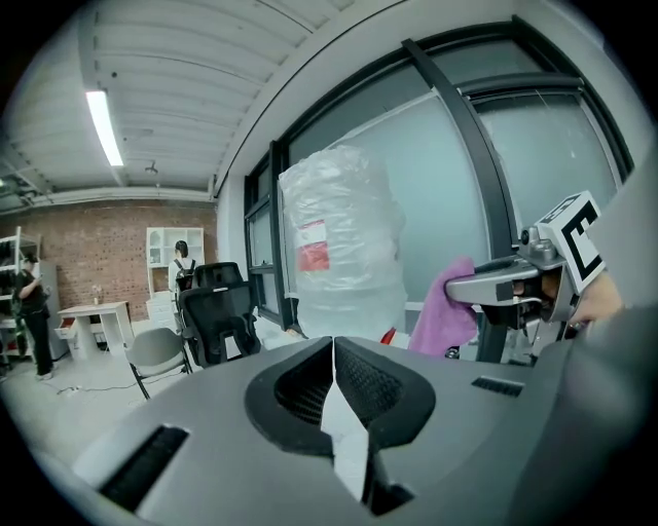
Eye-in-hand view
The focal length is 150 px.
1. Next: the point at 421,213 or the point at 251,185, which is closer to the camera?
The point at 421,213
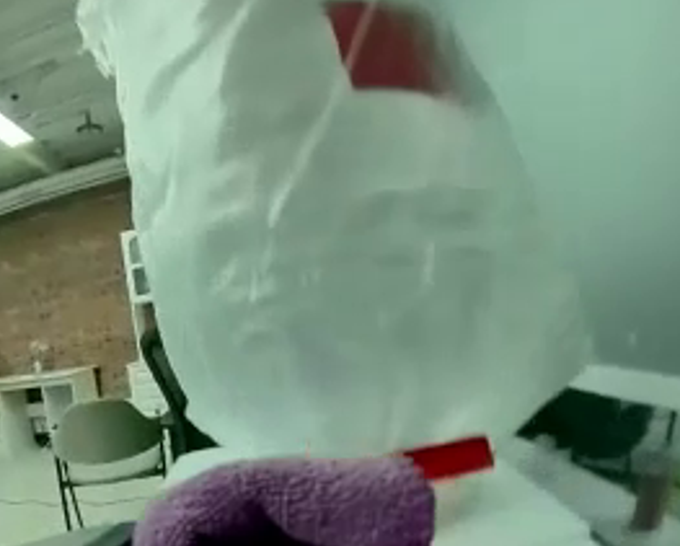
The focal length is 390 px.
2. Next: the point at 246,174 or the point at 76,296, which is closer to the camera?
The point at 246,174
